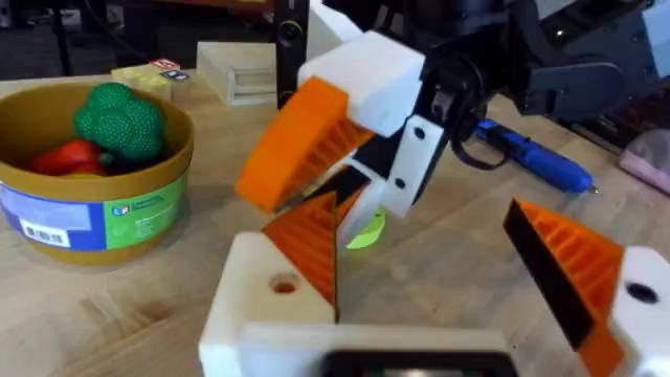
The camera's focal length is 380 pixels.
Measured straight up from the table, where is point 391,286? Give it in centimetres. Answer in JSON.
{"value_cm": 0.0}
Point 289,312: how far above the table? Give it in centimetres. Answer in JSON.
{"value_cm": 20.8}
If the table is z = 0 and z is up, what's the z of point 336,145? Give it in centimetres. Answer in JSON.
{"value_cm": 19.8}
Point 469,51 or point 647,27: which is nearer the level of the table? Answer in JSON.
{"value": "point 469,51"}
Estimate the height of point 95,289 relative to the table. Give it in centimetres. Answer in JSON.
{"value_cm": 0.0}
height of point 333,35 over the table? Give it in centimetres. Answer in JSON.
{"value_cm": 20.2}
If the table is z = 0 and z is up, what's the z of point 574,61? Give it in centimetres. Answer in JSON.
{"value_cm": 24.1}
